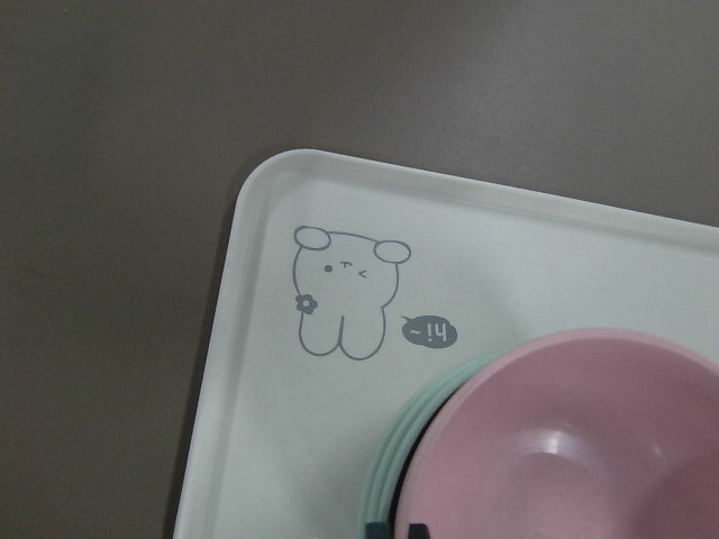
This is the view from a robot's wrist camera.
Q: So how far away from us is the pink bowl seen at (573, 448) in this picture? Tell me briefly. (Use unknown if it's out of view.)
A: Roughly 0.218 m.
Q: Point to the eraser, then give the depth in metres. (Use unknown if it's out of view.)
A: unknown
